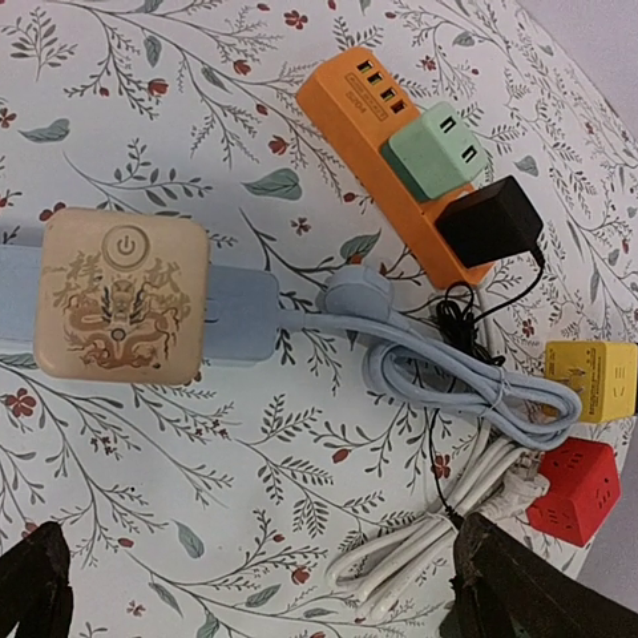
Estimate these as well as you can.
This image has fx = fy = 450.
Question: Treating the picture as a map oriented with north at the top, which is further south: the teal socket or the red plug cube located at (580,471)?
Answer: the red plug cube

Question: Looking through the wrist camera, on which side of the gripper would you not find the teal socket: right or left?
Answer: left

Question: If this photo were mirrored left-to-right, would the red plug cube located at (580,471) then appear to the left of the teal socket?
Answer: yes

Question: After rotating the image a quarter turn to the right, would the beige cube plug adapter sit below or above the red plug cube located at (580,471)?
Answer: above

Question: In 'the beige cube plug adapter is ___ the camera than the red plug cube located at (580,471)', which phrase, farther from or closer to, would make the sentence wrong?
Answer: farther from

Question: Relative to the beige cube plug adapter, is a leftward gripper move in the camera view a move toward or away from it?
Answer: toward

